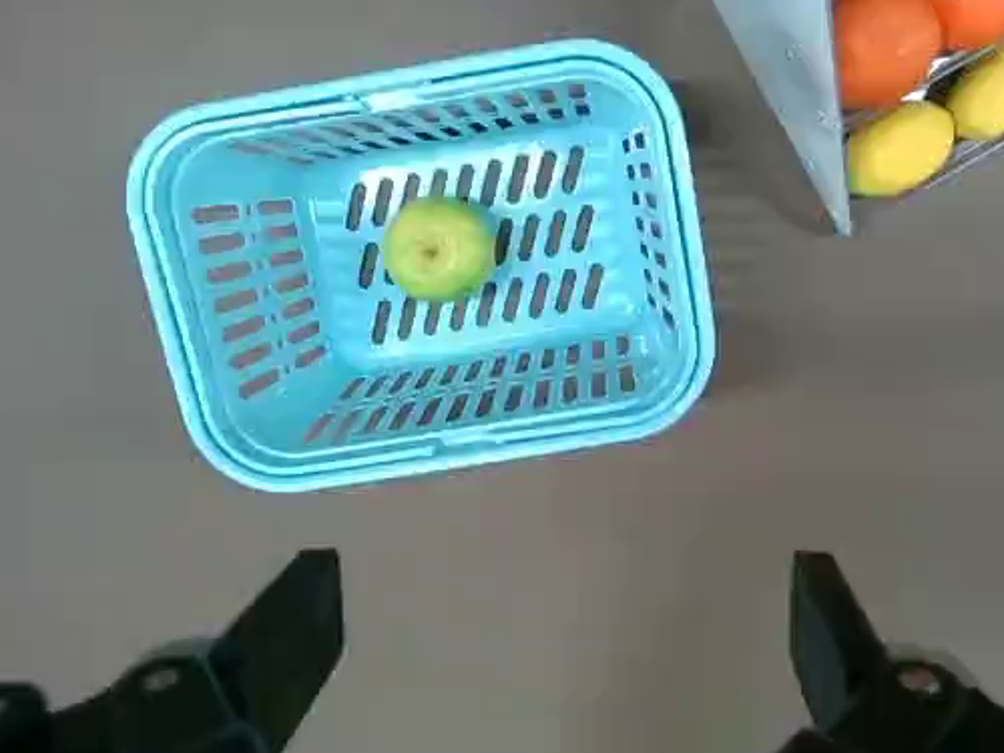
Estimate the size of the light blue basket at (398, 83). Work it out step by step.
Physical span ≈ 32.2 cm
Edges: (151, 315), (699, 223)
Span in pixels = √((699 − 151)² + (315 − 223)²) = 556 px
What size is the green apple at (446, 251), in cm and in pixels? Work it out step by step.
Physical span ≈ 8.2 cm
Edges: (382, 251), (494, 251)
Span in pixels = 494 − 382 = 112 px
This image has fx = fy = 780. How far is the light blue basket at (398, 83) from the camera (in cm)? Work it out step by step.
Distance = focal length × physical span / span in pixels = 780 × 32.2 / 556 = 45.2 cm
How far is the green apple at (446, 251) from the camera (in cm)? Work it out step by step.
Distance = focal length × physical span / span in pixels = 780 × 8.2 / 112 = 57.1 cm
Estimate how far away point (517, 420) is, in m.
0.480
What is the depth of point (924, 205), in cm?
62.2
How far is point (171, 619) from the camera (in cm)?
68.0
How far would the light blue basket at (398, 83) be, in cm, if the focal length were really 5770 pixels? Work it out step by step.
Distance = focal length × physical span / span in pixels = 5770 × 32.2 / 556 = 334.2 cm
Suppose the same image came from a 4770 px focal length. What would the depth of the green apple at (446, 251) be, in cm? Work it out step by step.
Distance = focal length × physical span / span in pixels = 4770 × 8.2 / 112 = 349.2 cm
